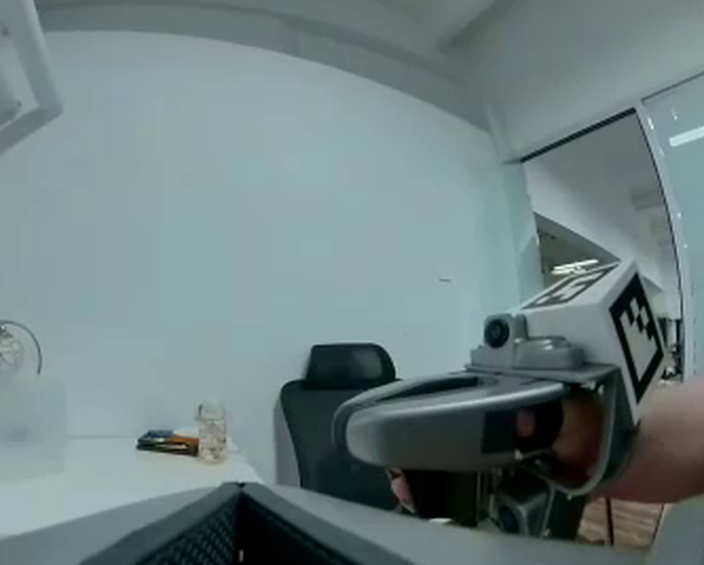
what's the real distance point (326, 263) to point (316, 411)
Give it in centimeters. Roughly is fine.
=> I get 59 cm.
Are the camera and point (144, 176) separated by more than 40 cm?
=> Yes.
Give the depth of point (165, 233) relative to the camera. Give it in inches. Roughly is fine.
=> About 39 in from the camera.
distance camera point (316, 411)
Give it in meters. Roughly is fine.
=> Maybe 1.08 m.
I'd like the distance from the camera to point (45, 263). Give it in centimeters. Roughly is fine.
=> Approximately 73 cm.
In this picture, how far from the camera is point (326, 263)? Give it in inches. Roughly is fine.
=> The camera is 52 in from point (326, 263).
